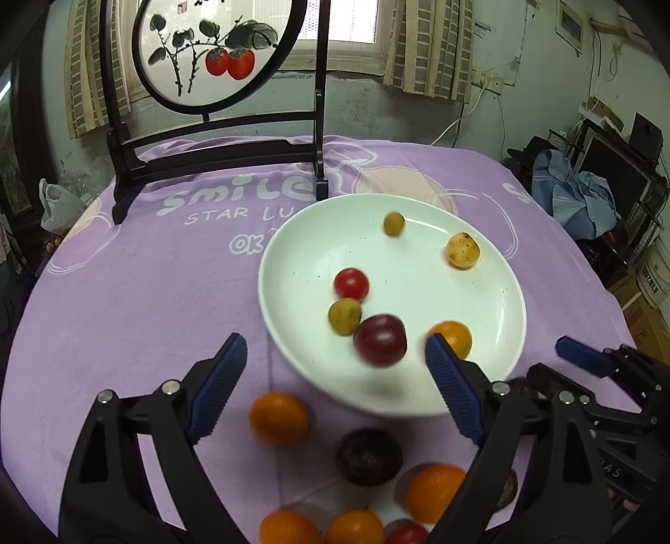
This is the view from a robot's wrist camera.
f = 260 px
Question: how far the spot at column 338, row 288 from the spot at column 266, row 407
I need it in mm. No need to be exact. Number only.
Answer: 112

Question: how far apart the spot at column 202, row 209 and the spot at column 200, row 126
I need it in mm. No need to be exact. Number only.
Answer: 131

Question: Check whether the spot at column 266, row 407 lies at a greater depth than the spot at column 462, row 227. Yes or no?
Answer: No

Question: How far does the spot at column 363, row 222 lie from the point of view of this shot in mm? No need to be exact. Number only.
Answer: 295

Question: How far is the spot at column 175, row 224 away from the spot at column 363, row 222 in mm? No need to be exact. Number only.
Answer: 243

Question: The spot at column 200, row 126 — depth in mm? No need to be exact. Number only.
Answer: 301

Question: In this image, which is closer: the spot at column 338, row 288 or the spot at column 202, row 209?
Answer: spot at column 338, row 288

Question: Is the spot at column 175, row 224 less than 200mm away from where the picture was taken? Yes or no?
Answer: No

